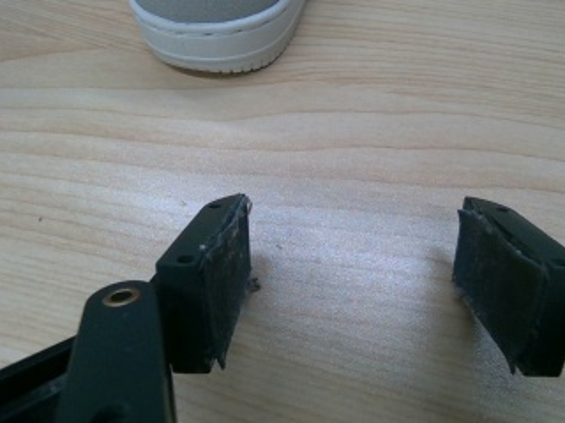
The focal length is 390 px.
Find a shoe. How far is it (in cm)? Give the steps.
Pixel: (212, 36)
Endpoints: (143, 36), (292, 36)
Span in the image = 292 - 143 = 149 px
True span: about 5.2 cm
Distance = focal length * true span / span in the image = 390 * 5.2 / 149 = 13.6 cm
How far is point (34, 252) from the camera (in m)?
0.109
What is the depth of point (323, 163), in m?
0.125
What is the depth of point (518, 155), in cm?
12.8
